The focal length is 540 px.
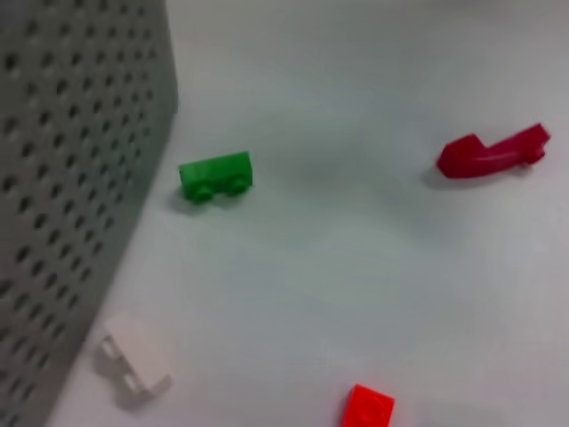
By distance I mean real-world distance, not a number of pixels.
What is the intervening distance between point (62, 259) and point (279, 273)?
0.093 meters

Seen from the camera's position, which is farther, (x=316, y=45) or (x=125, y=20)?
(x=316, y=45)

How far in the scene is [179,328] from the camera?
0.720 ft

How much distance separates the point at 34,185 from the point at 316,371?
12.6 centimetres

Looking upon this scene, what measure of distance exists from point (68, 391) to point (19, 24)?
141 millimetres

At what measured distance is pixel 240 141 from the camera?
0.260 metres

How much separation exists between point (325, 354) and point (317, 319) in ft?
0.047

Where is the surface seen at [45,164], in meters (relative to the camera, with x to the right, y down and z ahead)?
(-0.062, -0.014, 0.146)

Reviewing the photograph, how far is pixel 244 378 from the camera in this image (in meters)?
0.212

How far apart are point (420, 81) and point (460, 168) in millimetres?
58

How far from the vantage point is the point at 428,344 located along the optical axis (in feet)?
0.719

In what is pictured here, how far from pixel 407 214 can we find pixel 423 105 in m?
0.063

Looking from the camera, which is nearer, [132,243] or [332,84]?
[132,243]

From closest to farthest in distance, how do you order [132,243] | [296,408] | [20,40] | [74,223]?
[20,40] → [74,223] → [296,408] → [132,243]

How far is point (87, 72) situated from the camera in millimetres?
156

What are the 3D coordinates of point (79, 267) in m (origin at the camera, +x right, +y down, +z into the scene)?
(-0.066, 0.017, 0.180)

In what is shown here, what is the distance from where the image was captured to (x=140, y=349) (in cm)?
20.3

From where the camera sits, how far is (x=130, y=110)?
192mm

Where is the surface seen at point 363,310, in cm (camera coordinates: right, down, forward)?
(3.5, 3.9, 22.5)

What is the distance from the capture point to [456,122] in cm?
26.8

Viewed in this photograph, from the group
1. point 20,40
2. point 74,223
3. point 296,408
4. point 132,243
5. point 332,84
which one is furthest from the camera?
point 332,84

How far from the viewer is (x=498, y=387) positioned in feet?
0.697
